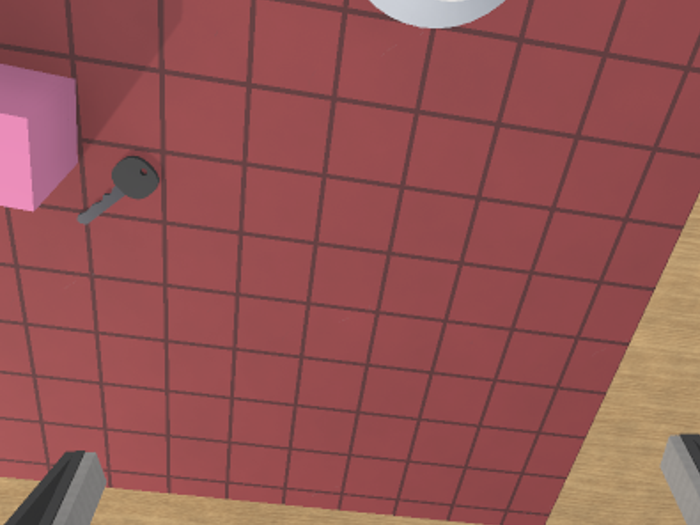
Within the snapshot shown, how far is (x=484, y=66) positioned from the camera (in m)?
0.332

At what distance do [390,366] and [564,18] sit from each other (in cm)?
22.8

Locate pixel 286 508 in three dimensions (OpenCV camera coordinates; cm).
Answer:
(-15.8, 61.1, 167.3)

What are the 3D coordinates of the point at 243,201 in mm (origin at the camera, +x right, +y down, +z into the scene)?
(-58, -33, 376)

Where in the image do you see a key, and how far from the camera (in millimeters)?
(124, 185), 370 millimeters

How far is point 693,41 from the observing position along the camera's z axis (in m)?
0.322

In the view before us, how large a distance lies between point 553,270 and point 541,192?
0.052 metres

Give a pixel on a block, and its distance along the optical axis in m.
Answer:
(0,132), 0.300 m

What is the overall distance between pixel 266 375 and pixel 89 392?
12.0 cm

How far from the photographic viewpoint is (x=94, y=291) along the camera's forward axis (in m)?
0.411

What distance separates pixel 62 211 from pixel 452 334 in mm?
237

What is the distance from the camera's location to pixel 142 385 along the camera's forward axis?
45.0cm

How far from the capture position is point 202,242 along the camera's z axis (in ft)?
1.281

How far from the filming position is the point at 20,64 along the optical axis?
1.119ft

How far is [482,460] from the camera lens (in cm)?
47.9

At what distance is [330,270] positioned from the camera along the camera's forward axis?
1.305ft
